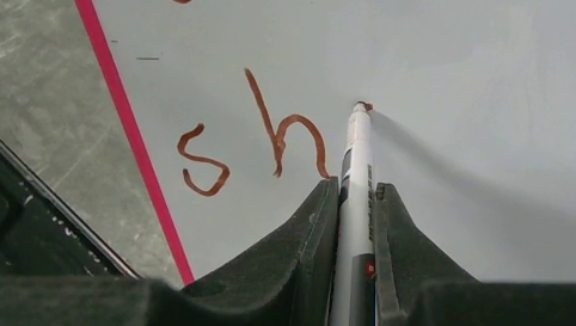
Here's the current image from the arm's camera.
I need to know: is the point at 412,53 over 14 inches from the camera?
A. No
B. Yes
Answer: A. No
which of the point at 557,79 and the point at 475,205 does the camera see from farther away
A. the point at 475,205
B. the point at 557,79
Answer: A. the point at 475,205
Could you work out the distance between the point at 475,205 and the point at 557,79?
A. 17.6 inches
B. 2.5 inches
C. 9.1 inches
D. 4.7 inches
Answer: B. 2.5 inches
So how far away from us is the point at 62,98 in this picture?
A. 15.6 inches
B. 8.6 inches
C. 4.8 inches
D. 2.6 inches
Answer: A. 15.6 inches
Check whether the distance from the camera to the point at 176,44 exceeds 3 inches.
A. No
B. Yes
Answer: B. Yes
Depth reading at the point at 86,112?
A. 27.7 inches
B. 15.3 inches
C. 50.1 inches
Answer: B. 15.3 inches
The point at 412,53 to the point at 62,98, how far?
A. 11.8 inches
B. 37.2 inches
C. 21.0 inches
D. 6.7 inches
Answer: A. 11.8 inches
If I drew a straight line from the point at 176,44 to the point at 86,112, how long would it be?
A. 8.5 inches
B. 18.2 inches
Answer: A. 8.5 inches
